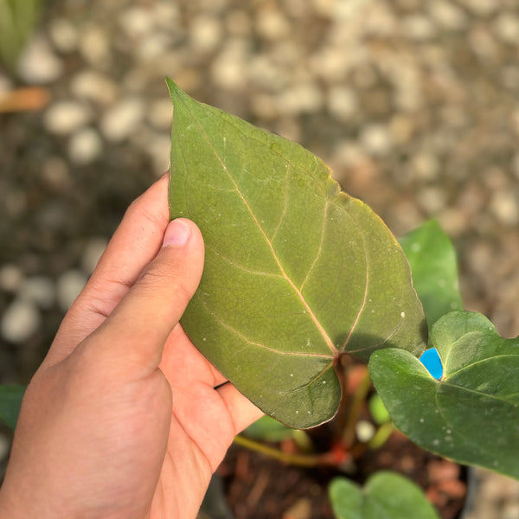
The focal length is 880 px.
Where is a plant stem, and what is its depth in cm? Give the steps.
Position in the image: (285, 455)
Opposite edges: (233, 442), (337, 464)
Apparent size = sqrt((337 - 233)**2 + (464 - 442)**2) = 106 px
Real size ~ 5.2 cm
Depth = focal length * real size / apparent size = 880 * 5.2 / 106 = 43.2 cm
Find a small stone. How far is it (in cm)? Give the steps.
Position in the image: (39, 62)
Opposite edges: (32, 39), (45, 83)
Apparent size = sqrt((45 - 32)**2 + (83 - 39)**2) = 46 px
Real size ~ 3.1 cm
Depth = focal length * real size / apparent size = 880 * 3.1 / 46 = 59.3 cm
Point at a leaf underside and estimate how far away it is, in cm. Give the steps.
Position in the image: (284, 264)
Opposite edges: (169, 80), (338, 401)
Apparent size = sqrt((338 - 169)**2 + (401 - 80)**2) = 363 px
Real size ~ 13.7 cm
Depth = focal length * real size / apparent size = 880 * 13.7 / 363 = 33.2 cm
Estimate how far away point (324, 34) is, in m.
0.623
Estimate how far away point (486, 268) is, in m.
0.556
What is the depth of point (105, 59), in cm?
60.9
